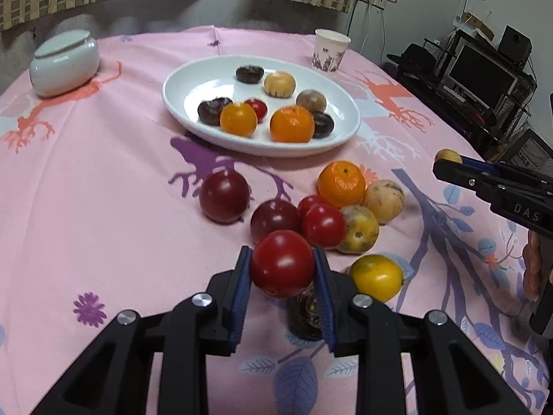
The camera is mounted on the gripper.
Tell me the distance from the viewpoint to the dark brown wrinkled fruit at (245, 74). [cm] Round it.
35 cm
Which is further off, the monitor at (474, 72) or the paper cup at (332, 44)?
the monitor
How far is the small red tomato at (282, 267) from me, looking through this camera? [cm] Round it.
10 cm
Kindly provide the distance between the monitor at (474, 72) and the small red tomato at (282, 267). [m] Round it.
1.71 m
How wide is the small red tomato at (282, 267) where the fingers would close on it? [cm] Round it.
3 cm
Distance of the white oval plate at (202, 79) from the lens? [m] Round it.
0.33 m
